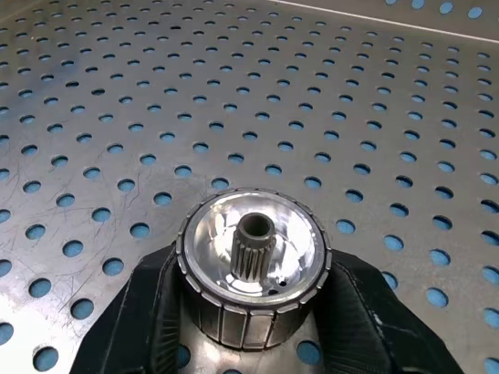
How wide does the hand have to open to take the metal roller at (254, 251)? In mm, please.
About 36 millimetres.
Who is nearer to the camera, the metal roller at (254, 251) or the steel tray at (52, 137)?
Closer: the metal roller
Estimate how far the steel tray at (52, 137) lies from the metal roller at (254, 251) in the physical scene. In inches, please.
It's about 4.2 inches.
